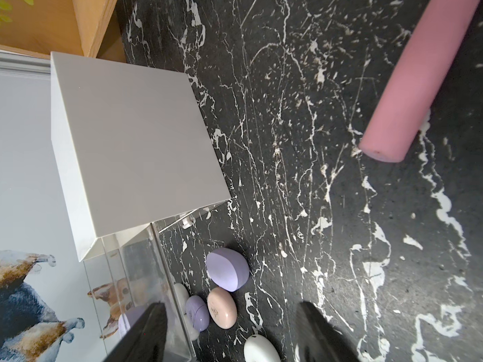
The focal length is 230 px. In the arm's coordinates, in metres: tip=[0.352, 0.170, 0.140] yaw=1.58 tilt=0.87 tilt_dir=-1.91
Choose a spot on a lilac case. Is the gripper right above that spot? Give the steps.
Lilac case: at (226, 264)
Spot straight below the gripper: (351, 231)
Offset right in the image: about -0.123 m
Offset up in the image: about -0.071 m
Image right, in the arm's axes = (cos(yaw), sin(yaw)) = (cos(1.58), sin(1.58)) = (-0.009, 1.000)
Image up, in the arm's axes = (-sin(yaw), cos(yaw)) = (-1.000, -0.009)
Move = offset right * image right + offset up * image up = -0.123 * (-0.009, 1.000) + (-0.071) * (-1.000, -0.009) = (0.072, -0.122) m
Target = tip + move = (0.352, 0.170) + (0.072, -0.122) = (0.424, 0.048) m
Distance to move = sqrt(0.072^2 + (-0.122)^2) = 0.142 m
Lined up (within 0.02 m)? 0.142 >= 0.02, so no
